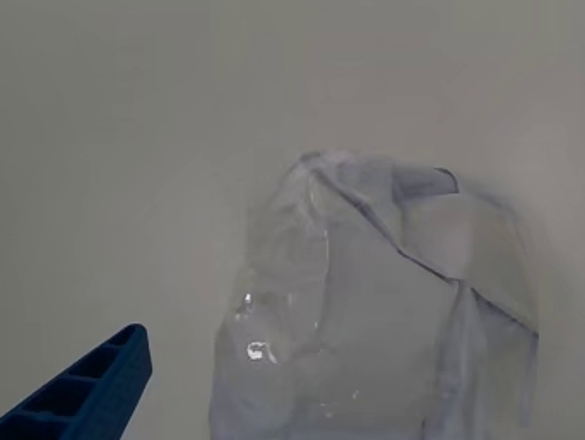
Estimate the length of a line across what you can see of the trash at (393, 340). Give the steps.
Actual size ≈ 6.1 cm
Edges: (227, 316), (535, 362)
Size in pixels = sqrt((535 - 227)^2 + (362 - 316)^2) = 311 px
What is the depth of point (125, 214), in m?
0.191
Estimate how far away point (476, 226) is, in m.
0.133
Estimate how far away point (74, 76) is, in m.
0.199
